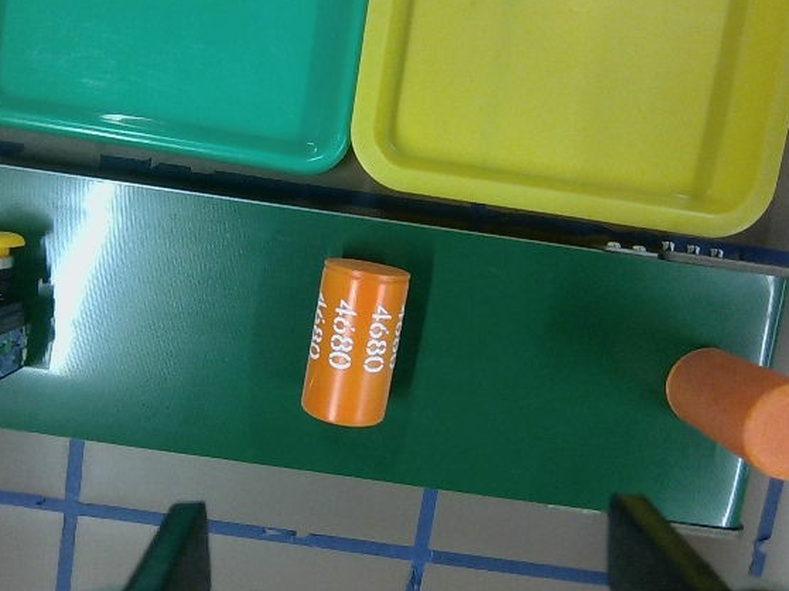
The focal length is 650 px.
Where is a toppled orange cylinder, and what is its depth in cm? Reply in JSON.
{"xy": [743, 403], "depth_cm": 31.0}
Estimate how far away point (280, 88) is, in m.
0.421
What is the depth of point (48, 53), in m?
0.418
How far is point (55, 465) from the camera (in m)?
0.451
